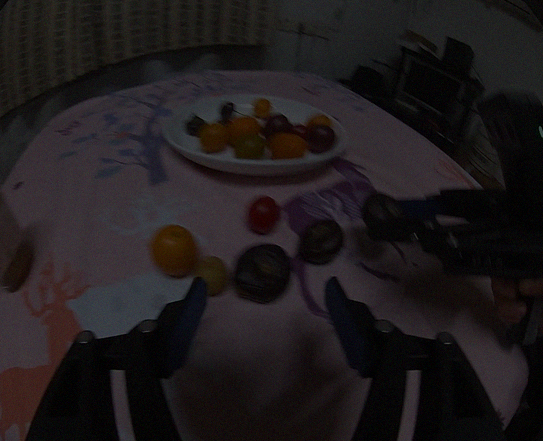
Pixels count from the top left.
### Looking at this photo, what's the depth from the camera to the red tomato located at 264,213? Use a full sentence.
Along the camera's viewing axis, the red tomato located at 264,213 is 19cm out.

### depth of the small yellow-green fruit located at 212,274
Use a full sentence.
The camera sees the small yellow-green fruit located at 212,274 at a depth of 15cm.

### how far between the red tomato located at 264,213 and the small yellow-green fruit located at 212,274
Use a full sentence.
The small yellow-green fruit located at 212,274 lies at a distance from the red tomato located at 264,213 of about 7cm.

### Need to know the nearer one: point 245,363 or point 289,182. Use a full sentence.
Of point 245,363 and point 289,182, the shallower in depth is point 245,363.

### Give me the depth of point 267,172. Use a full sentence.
The distance between the camera and point 267,172 comes out to 23cm.

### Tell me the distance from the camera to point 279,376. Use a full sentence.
As far as I can tell, point 279,376 is 12cm from the camera.

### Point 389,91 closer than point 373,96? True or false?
False

